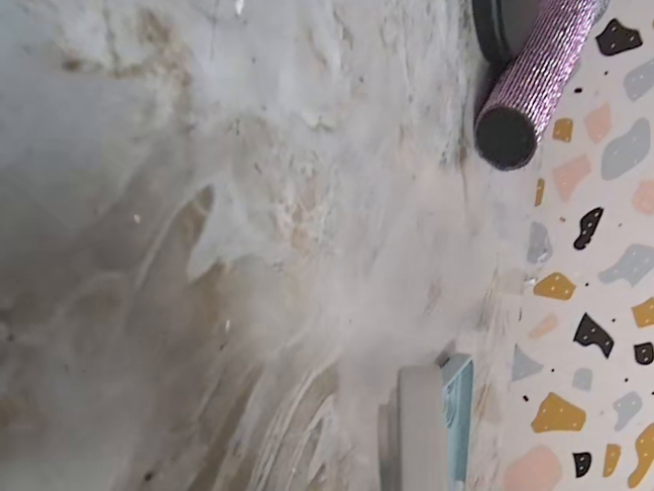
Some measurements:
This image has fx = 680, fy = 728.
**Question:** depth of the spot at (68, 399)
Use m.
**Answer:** 0.134 meters

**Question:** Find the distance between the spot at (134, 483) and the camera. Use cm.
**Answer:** 15.0 centimeters

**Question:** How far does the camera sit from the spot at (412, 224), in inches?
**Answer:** 12.2 inches

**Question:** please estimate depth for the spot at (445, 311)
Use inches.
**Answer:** 14.5 inches

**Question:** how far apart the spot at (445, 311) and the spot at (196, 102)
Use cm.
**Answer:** 23.0 centimeters

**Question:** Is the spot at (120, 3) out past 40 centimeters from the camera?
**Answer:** No

